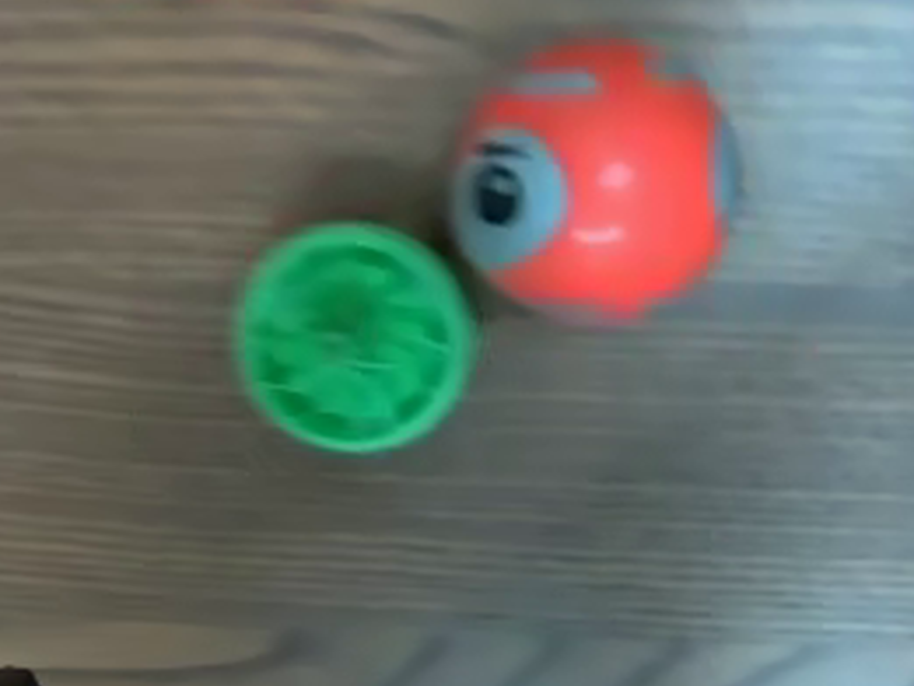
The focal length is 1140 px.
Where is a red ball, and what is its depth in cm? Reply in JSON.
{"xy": [597, 180], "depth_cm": 21.0}
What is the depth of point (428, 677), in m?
0.29
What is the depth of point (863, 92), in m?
0.26
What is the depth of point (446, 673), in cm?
29.2
